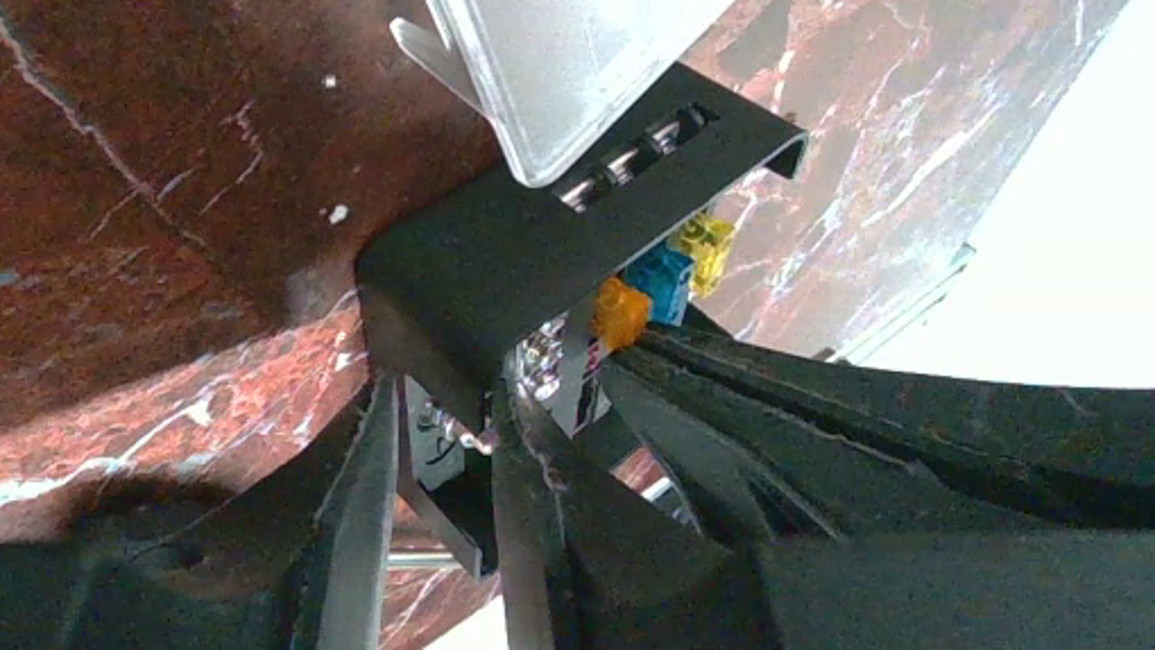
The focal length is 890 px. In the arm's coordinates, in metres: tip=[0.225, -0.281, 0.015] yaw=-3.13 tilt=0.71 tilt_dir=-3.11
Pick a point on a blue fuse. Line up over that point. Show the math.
Blue fuse: at (662, 272)
Where the gripper would land: (409, 383)
Gap right in the picture ~ 0.053 m
Gap up in the picture ~ -0.003 m
Picture right, in the arm's axes = (cos(yaw), sin(yaw)) = (cos(-3.13), sin(-3.13)) = (-1.000, -0.012)
Picture up, in the arm's axes = (-sin(yaw), cos(yaw)) = (0.012, -1.000)
Move = gap right * picture right + gap up * picture up = 0.053 * (-1.000, -0.012) + (-0.003) * (0.012, -1.000) = (-0.053, 0.002) m
New position = tip + move = (0.225, -0.281) + (-0.053, 0.002) = (0.172, -0.279) m
Length of the move = sqrt((-0.053)**2 + 0.002**2) = 0.053 m
Lined up to begin with (within 0.02 m)? 0.053 >= 0.02, so no
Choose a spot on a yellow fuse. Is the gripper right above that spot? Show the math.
Yellow fuse: at (707, 238)
Where the gripper would land: (409, 383)
Gap right in the picture ~ 0.067 m
Gap up in the picture ~ -0.003 m
Picture right, in the arm's axes = (cos(yaw), sin(yaw)) = (cos(-3.13), sin(-3.13)) = (-1.000, -0.012)
Picture up, in the arm's axes = (-sin(yaw), cos(yaw)) = (0.012, -1.000)
Move = gap right * picture right + gap up * picture up = 0.067 * (-1.000, -0.012) + (-0.003) * (0.012, -1.000) = (-0.067, 0.002) m
New position = tip + move = (0.225, -0.281) + (-0.067, 0.002) = (0.158, -0.279) m
Length of the move = sqrt((-0.067)**2 + 0.002**2) = 0.067 m
Lined up (within 0.02 m)? 0.067 >= 0.02, so no
